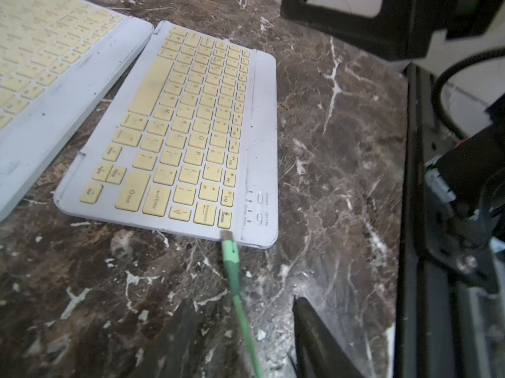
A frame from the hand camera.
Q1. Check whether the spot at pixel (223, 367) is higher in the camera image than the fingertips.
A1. no

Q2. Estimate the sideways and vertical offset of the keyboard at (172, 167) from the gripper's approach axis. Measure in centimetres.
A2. left 5.4, up 2.8

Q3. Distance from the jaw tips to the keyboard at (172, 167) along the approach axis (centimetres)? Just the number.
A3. 9.0

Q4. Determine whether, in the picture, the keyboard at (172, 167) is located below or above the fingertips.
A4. above

